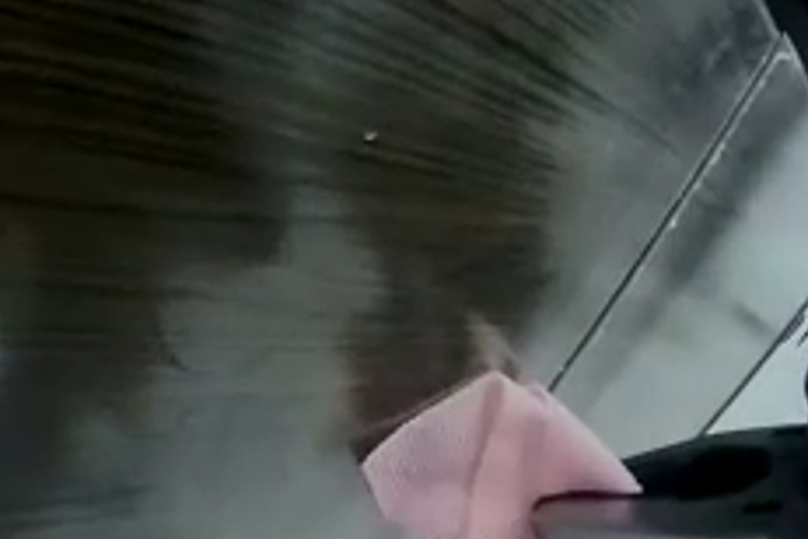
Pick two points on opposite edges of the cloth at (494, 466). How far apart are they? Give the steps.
Actual span ≈ 8.6 cm
Opposite edges: (390, 523), (581, 420)
Span in pixels = √((581 − 390)² + (523 − 420)²) = 217 px
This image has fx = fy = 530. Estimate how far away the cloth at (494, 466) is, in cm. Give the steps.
Distance = focal length × actual span ÷ span in pixels = 530 × 8.6 ÷ 217 = 21.0 cm
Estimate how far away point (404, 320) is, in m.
0.14
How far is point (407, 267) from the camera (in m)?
0.13
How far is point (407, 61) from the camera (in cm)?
9.3
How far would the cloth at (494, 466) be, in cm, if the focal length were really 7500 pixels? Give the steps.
Distance = focal length × actual span ÷ span in pixels = 7500 × 8.6 ÷ 217 = 297.2 cm
